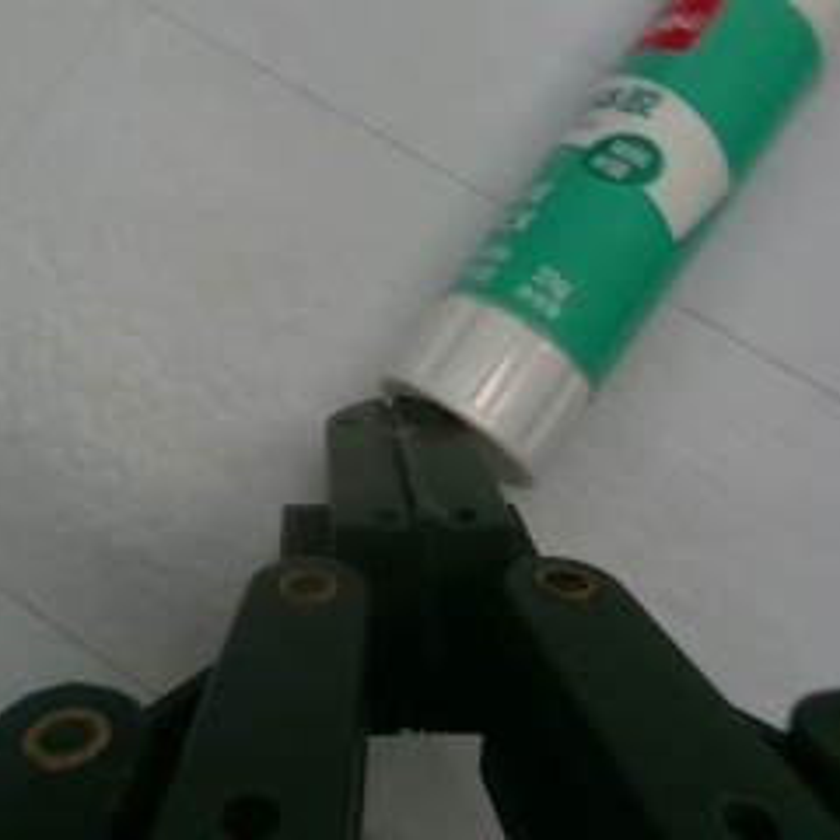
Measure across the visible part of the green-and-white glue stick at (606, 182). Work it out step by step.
True size ≈ 2.4 cm
Endpoints: (556, 147), (690, 242)
Size in the image = √((690 - 556)² + (242 - 147)²) = 164 px
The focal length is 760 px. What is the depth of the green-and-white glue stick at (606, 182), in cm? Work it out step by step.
Depth = focal length × true size / size in the image = 760 × 2.4 / 164 = 11.1 cm
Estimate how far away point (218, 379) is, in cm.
12.1
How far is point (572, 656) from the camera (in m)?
0.060
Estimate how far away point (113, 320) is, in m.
0.122
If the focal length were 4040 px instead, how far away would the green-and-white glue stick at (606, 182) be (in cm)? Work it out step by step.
Depth = focal length × true size / size in the image = 4040 × 2.4 / 164 = 59.1 cm
